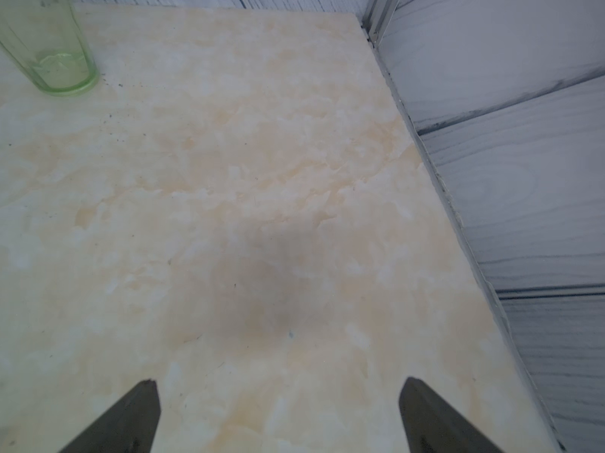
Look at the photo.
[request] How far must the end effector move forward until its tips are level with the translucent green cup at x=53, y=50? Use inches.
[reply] 7.8 in
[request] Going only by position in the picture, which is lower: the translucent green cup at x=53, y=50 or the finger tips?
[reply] The finger tips
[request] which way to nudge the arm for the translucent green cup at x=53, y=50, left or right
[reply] Left
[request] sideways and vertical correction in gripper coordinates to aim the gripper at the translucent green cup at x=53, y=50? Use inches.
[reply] 7.9 in to the left, 4.8 in up
